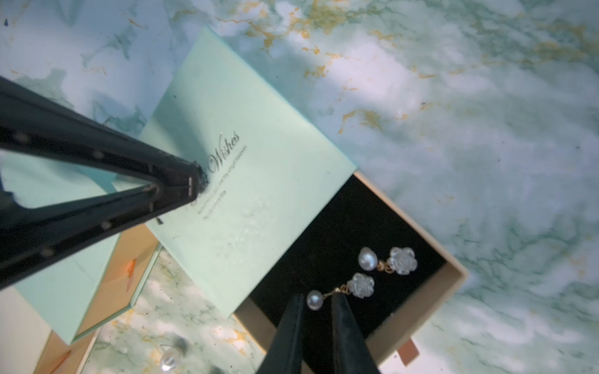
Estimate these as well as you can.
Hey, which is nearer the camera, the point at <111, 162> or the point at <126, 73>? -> the point at <111, 162>
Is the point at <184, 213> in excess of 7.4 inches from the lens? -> no
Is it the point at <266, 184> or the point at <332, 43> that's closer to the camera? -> the point at <266, 184>
